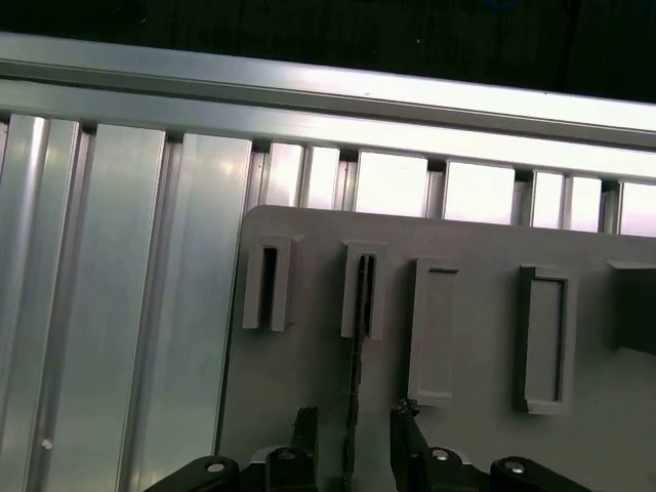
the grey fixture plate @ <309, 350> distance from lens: 0.171 metres.
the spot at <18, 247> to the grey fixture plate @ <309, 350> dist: 0.137 metres.
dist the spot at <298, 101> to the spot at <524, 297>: 0.128 metres.
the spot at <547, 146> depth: 0.182 metres.
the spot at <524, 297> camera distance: 0.167 metres.
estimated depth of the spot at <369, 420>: 0.170 metres.
